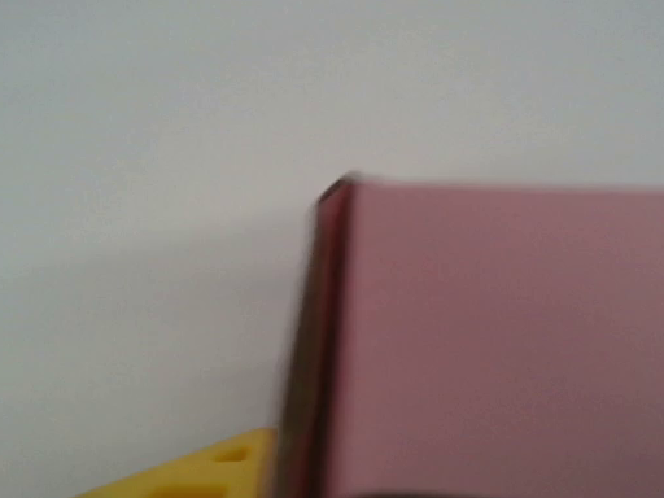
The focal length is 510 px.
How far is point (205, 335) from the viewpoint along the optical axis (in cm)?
15.8

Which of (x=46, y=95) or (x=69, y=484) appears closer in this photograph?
(x=69, y=484)

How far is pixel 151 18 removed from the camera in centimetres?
27.6

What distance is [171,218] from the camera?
0.619 feet

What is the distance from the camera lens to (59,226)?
19.3cm

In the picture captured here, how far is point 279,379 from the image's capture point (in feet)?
0.48

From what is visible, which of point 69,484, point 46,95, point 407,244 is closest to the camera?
point 407,244

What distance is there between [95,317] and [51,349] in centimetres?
1.6

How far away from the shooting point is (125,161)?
210 millimetres

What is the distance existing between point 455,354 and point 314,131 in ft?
0.48

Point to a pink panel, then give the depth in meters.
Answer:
[542, 346], 0.078 meters

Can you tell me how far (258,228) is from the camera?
0.594 feet

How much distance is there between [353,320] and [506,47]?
0.630 ft

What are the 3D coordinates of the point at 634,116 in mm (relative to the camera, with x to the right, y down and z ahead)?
(115, -51, 194)

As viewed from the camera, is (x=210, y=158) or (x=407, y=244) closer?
(x=407, y=244)

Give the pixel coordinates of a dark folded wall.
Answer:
(309, 385)

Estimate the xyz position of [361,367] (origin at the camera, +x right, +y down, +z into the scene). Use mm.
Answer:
(4, 18, 77)

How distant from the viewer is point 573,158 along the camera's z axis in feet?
0.61
